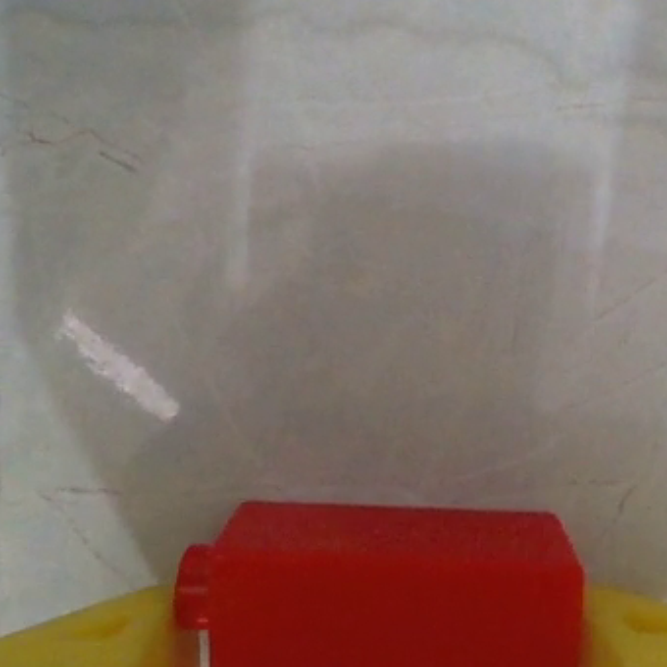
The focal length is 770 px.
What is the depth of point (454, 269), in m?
0.09
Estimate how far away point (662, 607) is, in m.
0.08
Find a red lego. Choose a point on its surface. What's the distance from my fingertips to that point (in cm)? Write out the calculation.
Where the fingertips would meet: at (375, 624), depth ≈ 9.3 cm
Red lego: at (397, 646), depth ≈ 7.6 cm
Ahead = object depth − fingertip depth = 7.6 − 9.3 = -1.7 cm
Right of the fingertips ≈ 0.2 cm
Down from the fingertips ≈ -0.4 cm
Distance = √(ahead² + right² + down²) = √((-1.7)² + 0.2² + (-0.4)²) = 1.8 cm
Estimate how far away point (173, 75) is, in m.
0.09
